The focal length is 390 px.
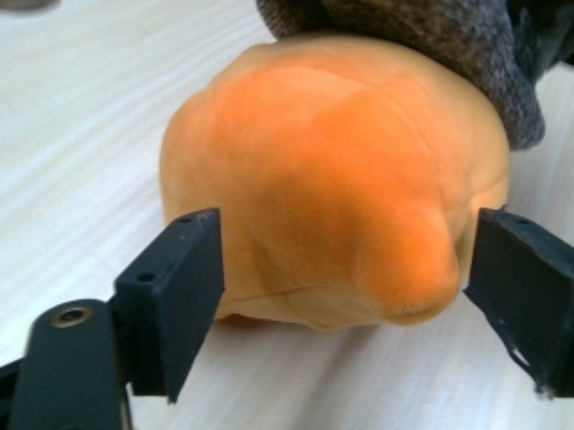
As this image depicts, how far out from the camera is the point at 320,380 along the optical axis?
15.6 cm

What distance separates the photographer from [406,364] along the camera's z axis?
163mm

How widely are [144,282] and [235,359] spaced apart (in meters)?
0.102

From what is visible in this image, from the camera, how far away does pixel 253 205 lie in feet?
0.287

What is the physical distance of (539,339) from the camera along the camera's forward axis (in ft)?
0.235

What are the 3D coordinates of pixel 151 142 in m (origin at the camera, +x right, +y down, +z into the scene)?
(-0.079, -0.043, 0.233)

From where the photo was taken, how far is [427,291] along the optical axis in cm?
8.7

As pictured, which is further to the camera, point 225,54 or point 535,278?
point 225,54

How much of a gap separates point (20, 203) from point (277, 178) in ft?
0.571

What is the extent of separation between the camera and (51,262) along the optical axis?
0.180 m

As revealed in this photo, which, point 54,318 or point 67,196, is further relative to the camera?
point 67,196

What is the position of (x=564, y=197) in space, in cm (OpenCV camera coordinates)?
(17.7, -1.1, 23.4)

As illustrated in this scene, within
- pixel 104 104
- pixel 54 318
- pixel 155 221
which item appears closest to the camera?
pixel 54 318

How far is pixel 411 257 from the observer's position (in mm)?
76

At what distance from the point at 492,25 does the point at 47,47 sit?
0.960 ft

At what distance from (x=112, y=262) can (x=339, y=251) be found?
0.137m

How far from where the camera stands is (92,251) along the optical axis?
185mm

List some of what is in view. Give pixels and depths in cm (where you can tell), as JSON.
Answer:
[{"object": "grey cloth", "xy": [436, 45], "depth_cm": 10.8}, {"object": "orange ball", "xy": [330, 189]}]
